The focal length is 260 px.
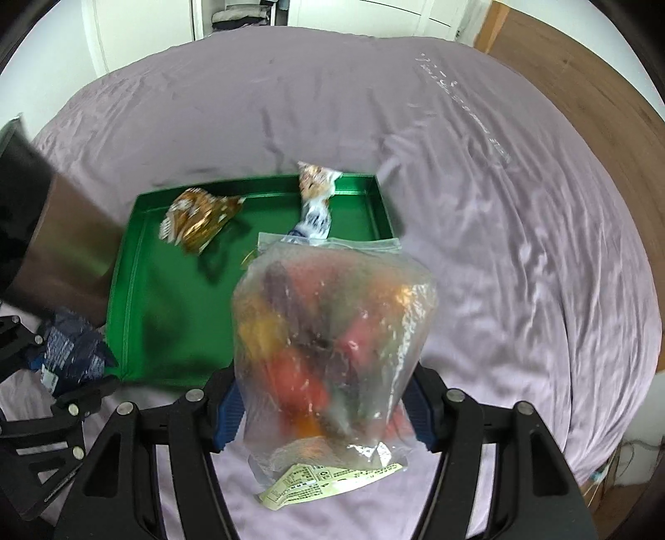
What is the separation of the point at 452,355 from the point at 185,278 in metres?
0.279

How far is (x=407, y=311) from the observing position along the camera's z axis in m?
0.073

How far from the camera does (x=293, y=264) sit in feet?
0.270

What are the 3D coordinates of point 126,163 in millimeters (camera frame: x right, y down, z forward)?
(-302, -173, 273)

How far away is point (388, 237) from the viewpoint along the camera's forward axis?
25.6 centimetres

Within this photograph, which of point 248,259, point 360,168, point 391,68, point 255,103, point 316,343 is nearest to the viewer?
point 316,343

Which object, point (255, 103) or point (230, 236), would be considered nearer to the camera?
point (230, 236)

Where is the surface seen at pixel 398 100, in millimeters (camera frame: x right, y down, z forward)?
(139, -332, 383)

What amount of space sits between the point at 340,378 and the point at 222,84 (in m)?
0.540

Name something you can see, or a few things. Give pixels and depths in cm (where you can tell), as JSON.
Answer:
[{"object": "black lid", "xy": [17, 201]}, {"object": "purple bedsheet", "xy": [499, 208], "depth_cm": 30.2}, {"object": "golden-brown packet", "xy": [200, 218], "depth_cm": 21.7}, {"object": "wooden floor", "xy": [582, 83]}]

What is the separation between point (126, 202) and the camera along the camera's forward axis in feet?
0.833

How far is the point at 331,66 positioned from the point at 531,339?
623 mm

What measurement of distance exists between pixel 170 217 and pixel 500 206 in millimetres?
420

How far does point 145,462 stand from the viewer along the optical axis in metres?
0.046

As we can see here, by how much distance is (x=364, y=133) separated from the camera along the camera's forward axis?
32.1 centimetres

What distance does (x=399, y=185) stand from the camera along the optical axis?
28.6 cm

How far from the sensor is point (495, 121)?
36.9 cm

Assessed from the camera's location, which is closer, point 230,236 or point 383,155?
point 230,236
